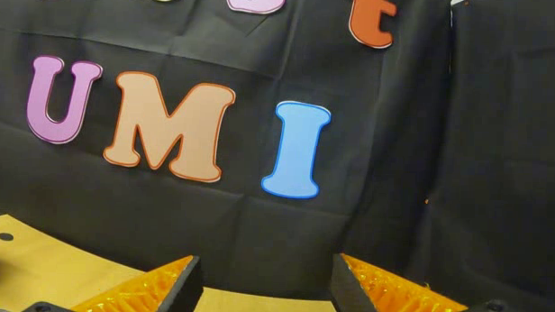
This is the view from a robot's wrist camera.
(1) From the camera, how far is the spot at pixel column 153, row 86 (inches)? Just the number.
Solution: 31.5
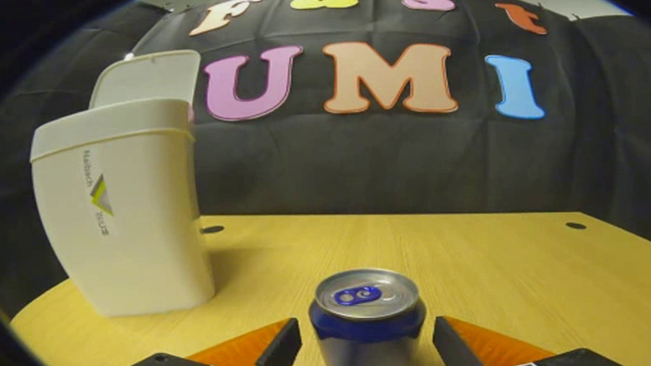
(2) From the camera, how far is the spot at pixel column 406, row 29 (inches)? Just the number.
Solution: 23.7
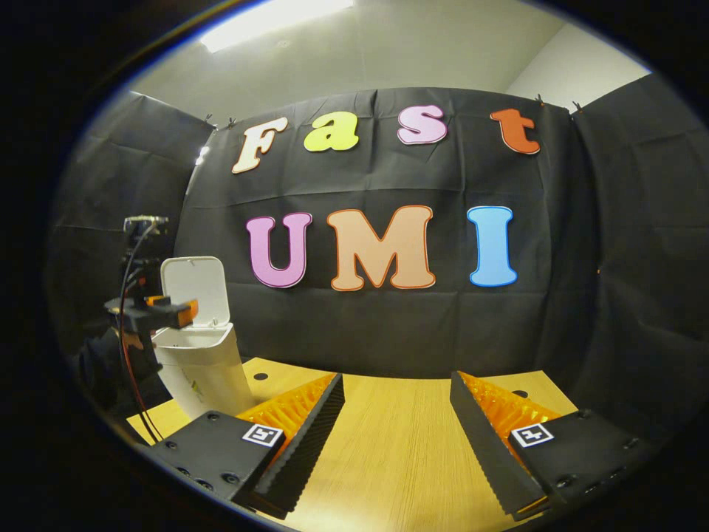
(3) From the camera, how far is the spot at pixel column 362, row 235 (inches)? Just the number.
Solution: 32.9
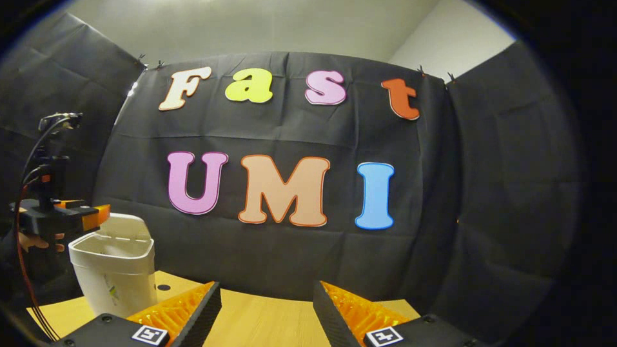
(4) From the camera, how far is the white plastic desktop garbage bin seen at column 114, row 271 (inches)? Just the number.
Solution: 9.7
